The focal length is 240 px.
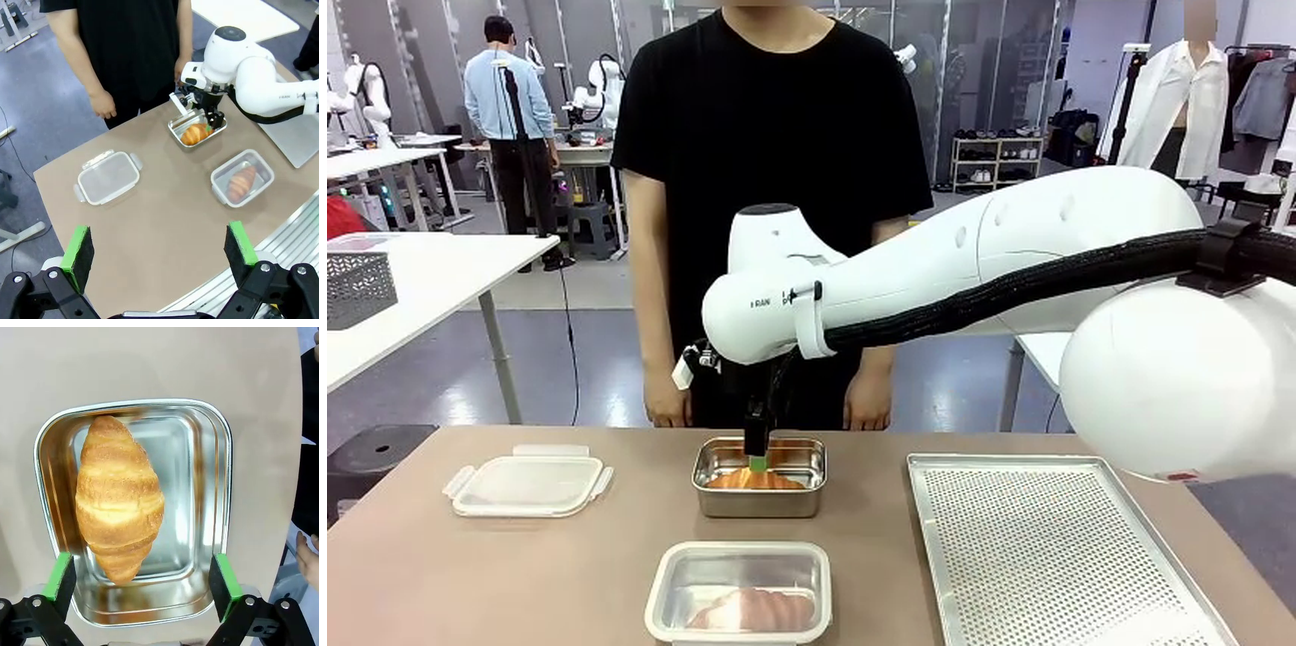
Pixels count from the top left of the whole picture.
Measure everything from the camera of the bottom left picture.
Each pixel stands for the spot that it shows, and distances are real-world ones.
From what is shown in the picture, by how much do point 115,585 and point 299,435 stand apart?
24.3 centimetres

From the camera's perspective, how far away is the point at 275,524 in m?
0.244

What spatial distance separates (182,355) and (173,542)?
0.563ft

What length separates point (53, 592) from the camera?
0.305 feet

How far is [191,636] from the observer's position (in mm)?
286

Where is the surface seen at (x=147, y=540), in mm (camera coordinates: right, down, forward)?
(-9, 42, 181)

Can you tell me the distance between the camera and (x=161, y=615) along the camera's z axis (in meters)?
0.197

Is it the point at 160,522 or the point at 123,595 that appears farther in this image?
the point at 123,595

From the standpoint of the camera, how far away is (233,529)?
0.781 feet

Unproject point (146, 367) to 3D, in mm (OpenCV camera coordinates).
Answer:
(-9, -96, 179)

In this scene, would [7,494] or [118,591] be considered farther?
[118,591]

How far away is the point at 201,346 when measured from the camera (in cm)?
17.8

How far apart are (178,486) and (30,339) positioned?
0.185 meters

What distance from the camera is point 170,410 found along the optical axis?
0.552 ft

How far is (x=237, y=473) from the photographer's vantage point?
219 mm

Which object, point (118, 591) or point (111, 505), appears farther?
point (118, 591)

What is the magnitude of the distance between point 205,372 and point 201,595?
0.645 ft
